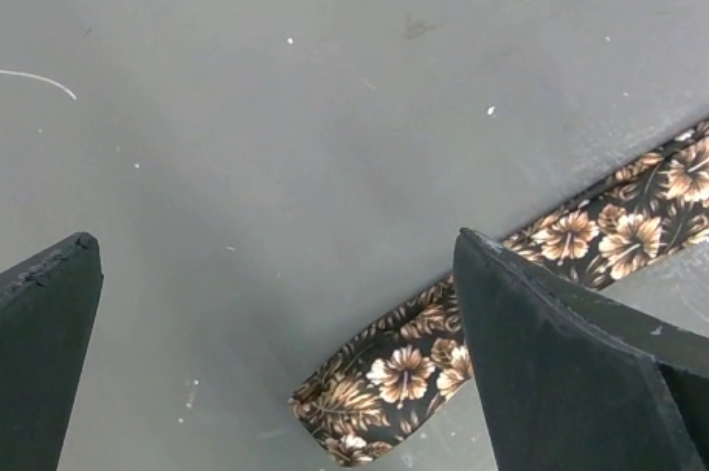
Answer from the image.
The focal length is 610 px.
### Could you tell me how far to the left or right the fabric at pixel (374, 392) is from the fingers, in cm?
3.9 to the right

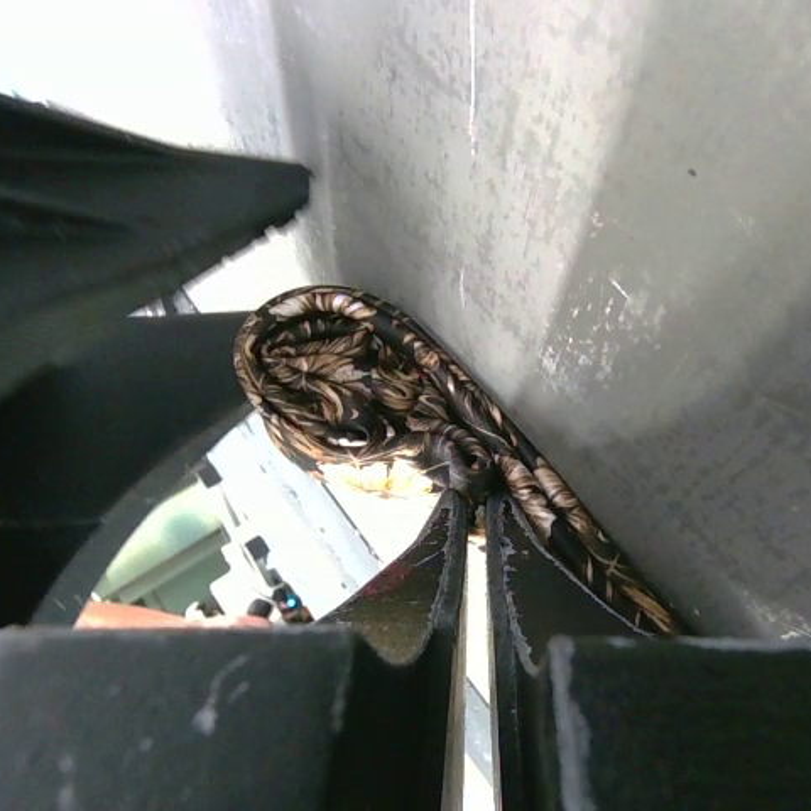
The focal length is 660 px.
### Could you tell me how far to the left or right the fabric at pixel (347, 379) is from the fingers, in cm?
2.8 to the left

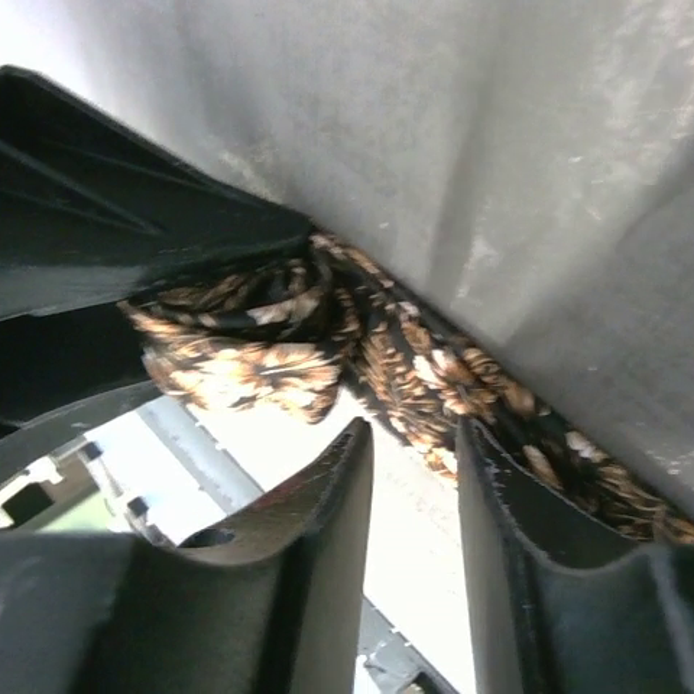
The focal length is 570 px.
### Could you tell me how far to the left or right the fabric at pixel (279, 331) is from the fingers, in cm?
3.2 to the left

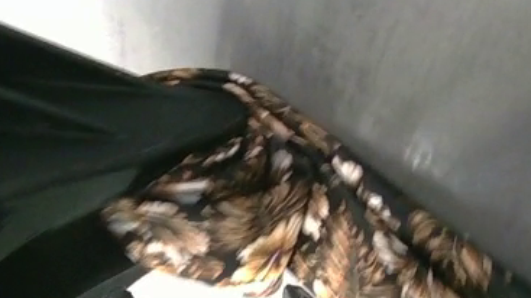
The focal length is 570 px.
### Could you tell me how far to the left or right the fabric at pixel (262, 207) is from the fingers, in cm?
1.4 to the right

